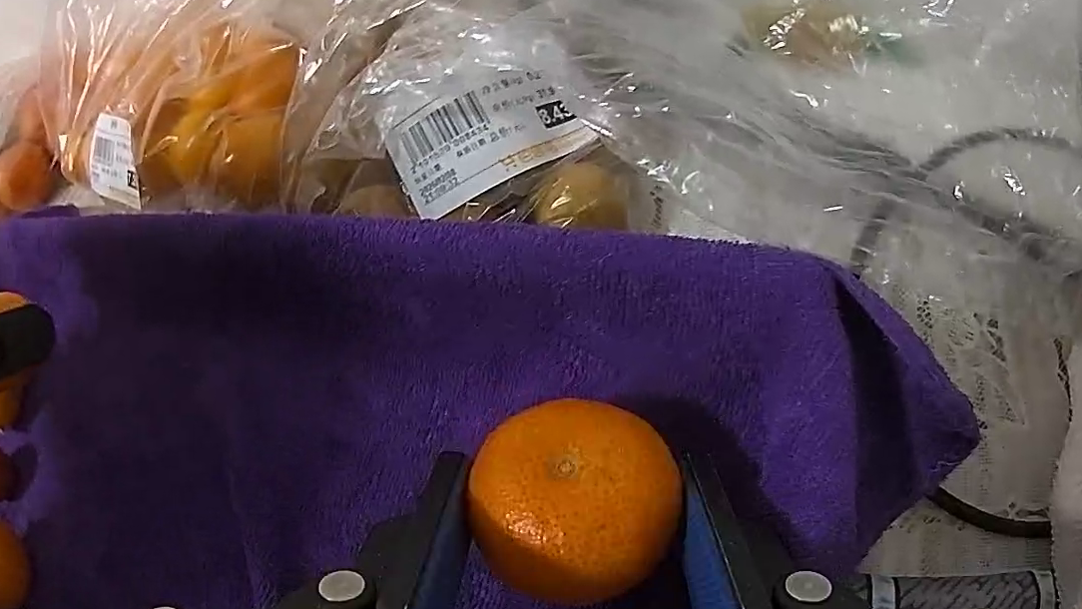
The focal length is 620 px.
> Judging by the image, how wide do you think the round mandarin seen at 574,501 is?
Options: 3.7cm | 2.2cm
3.7cm
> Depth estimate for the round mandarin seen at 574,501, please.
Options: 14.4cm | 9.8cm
9.8cm
